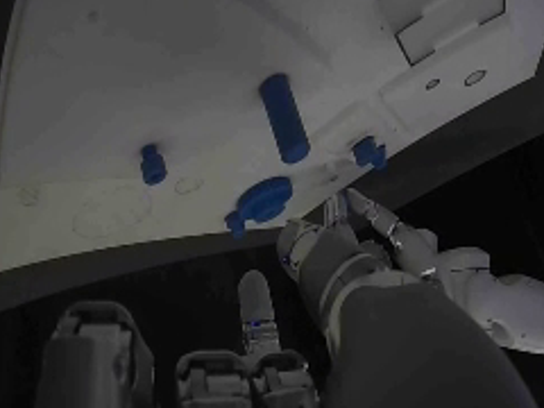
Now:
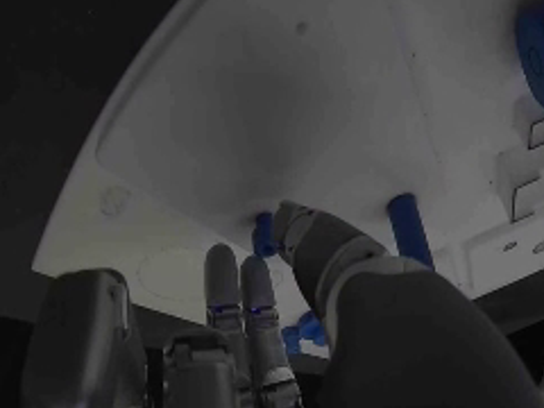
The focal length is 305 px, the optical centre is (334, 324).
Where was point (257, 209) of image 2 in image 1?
[143, 144]
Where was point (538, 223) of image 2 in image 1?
[453, 58]
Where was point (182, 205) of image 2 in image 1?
[78, 174]
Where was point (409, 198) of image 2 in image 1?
[278, 78]
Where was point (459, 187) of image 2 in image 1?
[342, 43]
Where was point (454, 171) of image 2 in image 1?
[328, 32]
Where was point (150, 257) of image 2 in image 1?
[79, 214]
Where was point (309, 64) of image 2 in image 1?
[118, 31]
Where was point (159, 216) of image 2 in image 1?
[71, 184]
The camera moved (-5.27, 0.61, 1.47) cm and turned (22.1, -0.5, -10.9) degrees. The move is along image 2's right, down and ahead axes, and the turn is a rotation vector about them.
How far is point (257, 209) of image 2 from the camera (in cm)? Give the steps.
Same point in image 1: (143, 144)
Lens distortion: too large to triangulate
Estimated depth: about 13.8 cm
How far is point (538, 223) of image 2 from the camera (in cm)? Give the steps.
Same point in image 1: (453, 58)
Lens distortion: too large to triangulate
Estimated depth: about 21.5 cm
